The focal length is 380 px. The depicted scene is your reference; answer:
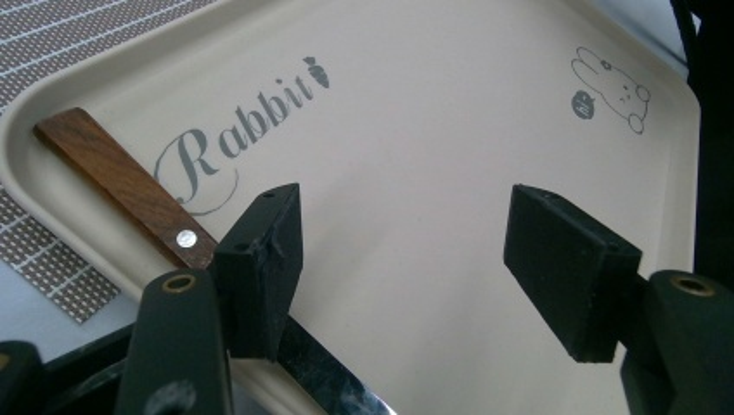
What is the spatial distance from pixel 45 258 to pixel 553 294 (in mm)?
145

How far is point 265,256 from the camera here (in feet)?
0.243

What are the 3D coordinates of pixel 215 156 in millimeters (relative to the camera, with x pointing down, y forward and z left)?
(-20, 147, 59)

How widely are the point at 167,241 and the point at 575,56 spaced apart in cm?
31.2

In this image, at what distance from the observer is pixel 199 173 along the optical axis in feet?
0.465

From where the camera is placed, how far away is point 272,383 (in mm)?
113

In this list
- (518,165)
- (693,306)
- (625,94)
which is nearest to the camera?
(693,306)

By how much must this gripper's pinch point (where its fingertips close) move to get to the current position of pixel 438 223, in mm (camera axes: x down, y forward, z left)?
(5, 60, -23)

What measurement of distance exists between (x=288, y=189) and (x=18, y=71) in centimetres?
12.3

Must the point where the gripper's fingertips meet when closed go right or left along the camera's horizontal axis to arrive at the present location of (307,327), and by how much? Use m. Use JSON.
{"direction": "left", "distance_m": 0.031}

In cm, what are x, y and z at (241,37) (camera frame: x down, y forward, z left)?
(-8.1, 17.8, 6.0)

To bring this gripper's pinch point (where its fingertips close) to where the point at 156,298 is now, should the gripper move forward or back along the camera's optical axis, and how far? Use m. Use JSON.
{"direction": "back", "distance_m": 0.047}

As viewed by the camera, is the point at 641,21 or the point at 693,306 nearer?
the point at 693,306

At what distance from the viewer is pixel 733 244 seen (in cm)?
24.0

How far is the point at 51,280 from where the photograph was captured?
11.3 centimetres

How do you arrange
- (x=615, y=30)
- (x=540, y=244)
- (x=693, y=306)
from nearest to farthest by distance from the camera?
(x=693, y=306)
(x=540, y=244)
(x=615, y=30)

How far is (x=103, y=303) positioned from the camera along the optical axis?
4.56 inches

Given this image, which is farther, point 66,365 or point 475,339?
point 475,339

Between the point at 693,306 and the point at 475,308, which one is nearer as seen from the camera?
the point at 693,306

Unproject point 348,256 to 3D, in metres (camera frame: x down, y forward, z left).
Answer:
(0.019, 0.149, 0.007)

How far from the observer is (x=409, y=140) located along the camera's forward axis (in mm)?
188

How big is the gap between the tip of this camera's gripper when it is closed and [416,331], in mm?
57

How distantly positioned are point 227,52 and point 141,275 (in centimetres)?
10.7

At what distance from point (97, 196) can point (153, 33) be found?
0.229 ft

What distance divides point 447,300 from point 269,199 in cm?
9.4

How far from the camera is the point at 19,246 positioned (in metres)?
0.114

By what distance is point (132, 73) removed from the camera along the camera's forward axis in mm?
146
